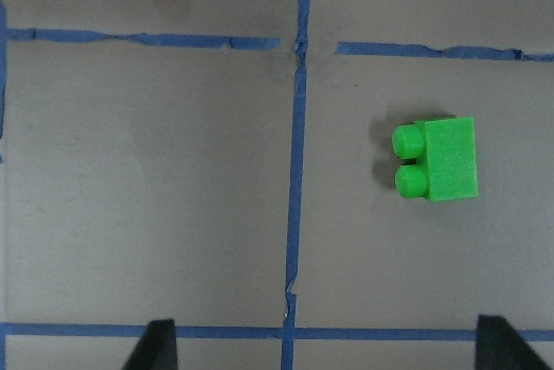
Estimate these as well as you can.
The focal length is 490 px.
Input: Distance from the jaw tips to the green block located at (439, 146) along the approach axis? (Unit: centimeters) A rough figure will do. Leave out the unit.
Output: 22
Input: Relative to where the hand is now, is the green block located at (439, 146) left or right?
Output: right
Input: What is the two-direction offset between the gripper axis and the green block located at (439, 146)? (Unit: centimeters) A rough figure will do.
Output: 10 to the right; 4 up
